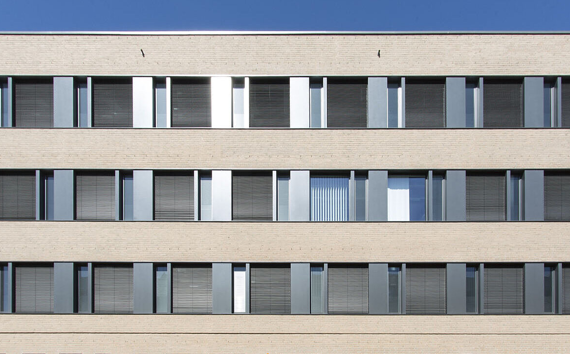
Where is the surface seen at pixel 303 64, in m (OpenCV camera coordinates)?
(0.85, -4.77, 21.35)

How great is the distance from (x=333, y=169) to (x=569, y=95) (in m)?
10.7

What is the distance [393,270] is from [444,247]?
230 centimetres

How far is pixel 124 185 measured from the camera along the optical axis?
839 inches

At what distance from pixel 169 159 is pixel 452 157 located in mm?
11847

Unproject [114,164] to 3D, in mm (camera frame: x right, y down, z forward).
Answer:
(-7032, -480, 21187)

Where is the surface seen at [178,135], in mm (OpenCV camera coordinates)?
(-4401, -1696, 21211)

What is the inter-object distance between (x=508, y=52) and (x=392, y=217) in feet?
28.3

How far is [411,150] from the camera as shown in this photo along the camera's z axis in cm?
2049

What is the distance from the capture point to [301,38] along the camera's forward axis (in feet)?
70.3

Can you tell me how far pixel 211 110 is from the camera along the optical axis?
21.4 m

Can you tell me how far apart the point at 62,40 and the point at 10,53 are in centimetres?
221

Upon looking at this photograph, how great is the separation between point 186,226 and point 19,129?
26.4 feet

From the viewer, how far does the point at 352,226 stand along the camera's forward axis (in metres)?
20.2

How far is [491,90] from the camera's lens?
20928 mm

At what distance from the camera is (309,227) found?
66.7ft

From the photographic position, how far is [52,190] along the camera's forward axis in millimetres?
21421

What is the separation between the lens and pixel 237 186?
21.0m
